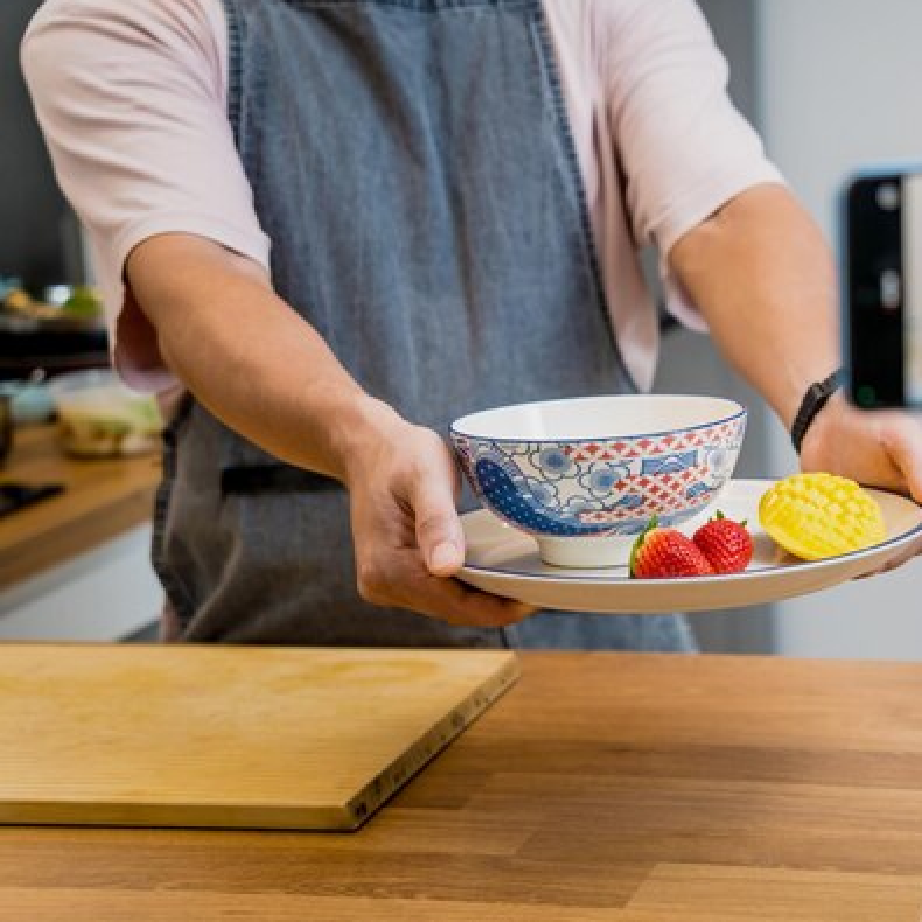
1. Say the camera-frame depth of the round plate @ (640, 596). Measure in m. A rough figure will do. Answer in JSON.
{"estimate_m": 1.3}
